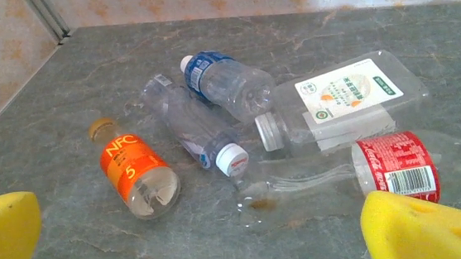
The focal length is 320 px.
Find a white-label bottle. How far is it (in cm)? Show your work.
Location: (345, 100)
Edge pixels: (256, 125), (421, 81)
Span in the image = √((421 - 256)² + (125 - 81)²) = 171 px
True span ≈ 16.4 cm
Depth = focal length × true span / span in the image = 320 × 16.4 / 171 = 30.7 cm
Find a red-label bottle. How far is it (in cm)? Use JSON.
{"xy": [395, 166], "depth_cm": 25.4}
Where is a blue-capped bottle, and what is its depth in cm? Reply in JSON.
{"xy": [225, 81], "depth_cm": 37.4}
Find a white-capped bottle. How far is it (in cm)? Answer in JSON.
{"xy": [196, 129], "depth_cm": 35.9}
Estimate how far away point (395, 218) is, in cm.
7.9
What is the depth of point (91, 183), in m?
0.415
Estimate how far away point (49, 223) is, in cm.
39.1
